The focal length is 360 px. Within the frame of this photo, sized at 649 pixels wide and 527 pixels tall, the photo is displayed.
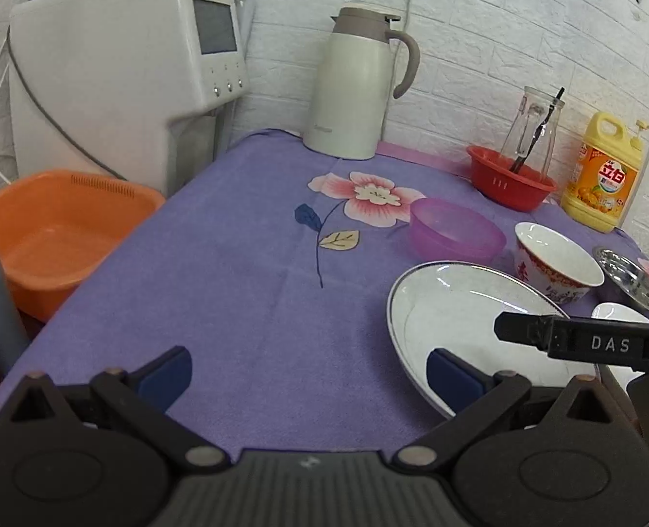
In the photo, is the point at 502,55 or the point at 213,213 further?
the point at 502,55

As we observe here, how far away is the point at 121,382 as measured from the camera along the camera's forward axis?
0.09 meters

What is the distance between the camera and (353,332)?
0.795 feet

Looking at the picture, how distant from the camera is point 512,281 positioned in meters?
0.28

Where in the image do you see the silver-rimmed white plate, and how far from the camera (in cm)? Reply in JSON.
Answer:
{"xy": [462, 319], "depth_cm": 25.8}

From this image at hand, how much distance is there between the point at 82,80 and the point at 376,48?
47.4cm

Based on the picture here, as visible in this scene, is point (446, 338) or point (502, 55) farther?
point (502, 55)

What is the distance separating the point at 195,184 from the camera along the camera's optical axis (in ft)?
1.28

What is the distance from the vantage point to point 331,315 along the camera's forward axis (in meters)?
0.25

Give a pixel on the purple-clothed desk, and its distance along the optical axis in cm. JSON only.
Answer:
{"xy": [229, 280], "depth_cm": 26.3}

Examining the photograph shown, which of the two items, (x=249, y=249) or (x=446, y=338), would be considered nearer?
(x=446, y=338)

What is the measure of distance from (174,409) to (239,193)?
0.877ft

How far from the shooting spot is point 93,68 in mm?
418

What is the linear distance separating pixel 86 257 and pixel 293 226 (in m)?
0.39

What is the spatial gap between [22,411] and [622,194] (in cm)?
84.8

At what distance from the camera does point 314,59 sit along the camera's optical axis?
0.61 m

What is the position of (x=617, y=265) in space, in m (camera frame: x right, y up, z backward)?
(0.388, -0.004, -0.363)

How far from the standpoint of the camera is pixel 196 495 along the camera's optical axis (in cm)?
4.7

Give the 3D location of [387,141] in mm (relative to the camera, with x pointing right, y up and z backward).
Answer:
(126, 241, -682)
